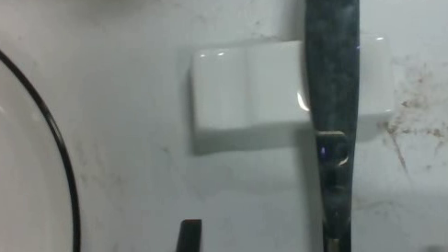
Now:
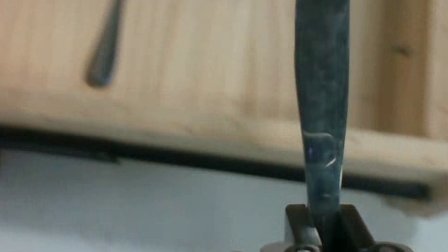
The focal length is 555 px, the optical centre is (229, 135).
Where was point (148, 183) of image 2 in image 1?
out of view
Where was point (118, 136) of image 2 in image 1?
out of view
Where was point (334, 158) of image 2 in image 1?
moved
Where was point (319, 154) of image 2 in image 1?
moved
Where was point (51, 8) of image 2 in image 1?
out of view
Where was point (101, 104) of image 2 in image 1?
out of view
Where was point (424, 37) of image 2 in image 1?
out of view
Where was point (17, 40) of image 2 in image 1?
out of view
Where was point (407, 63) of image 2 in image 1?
out of view
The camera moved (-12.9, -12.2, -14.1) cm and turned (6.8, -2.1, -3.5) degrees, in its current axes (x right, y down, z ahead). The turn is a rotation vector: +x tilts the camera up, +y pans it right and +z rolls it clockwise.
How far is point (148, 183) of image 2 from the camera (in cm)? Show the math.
In image 1: out of view, so can't triangulate
Estimated depth ≈ 38.8 cm
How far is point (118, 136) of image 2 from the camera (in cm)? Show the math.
In image 1: out of view, so can't triangulate
Estimated depth ≈ 30.7 cm
